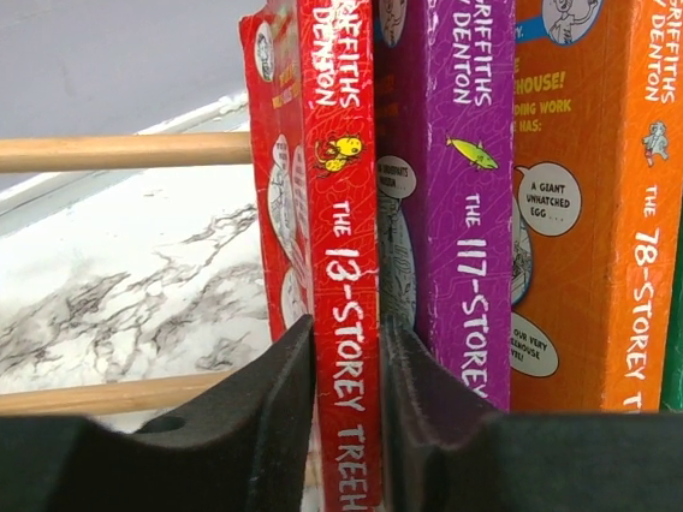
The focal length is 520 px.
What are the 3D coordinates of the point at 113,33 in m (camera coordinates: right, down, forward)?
(-0.148, -0.145, 0.348)

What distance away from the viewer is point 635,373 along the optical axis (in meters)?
0.140

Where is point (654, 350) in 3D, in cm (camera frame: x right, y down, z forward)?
(8.8, 2.7, 14.0)

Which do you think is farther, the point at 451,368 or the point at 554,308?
the point at 554,308

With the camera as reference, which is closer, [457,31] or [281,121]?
[457,31]

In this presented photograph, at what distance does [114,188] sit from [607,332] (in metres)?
0.343

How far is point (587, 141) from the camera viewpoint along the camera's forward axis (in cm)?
13.3

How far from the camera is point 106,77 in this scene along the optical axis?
1.205 feet

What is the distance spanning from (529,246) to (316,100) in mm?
86

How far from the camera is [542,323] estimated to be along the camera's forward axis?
15.8 cm

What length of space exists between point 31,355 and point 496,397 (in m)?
0.282

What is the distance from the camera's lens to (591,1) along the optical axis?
0.127 metres

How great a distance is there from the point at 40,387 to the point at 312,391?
23.9 cm

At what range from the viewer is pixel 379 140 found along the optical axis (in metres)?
0.137

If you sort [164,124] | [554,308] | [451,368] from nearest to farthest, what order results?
[451,368], [554,308], [164,124]

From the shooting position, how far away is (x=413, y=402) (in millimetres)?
84

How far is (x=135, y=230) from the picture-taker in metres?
0.361

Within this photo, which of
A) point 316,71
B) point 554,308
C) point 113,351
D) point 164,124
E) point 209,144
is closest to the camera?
point 316,71

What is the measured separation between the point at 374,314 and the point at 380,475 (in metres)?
0.042

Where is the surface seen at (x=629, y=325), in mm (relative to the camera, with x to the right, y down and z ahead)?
(78, 19, 136)

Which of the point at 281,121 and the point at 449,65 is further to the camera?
the point at 281,121

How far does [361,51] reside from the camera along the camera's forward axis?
109mm

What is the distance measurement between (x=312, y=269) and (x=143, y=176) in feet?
1.009
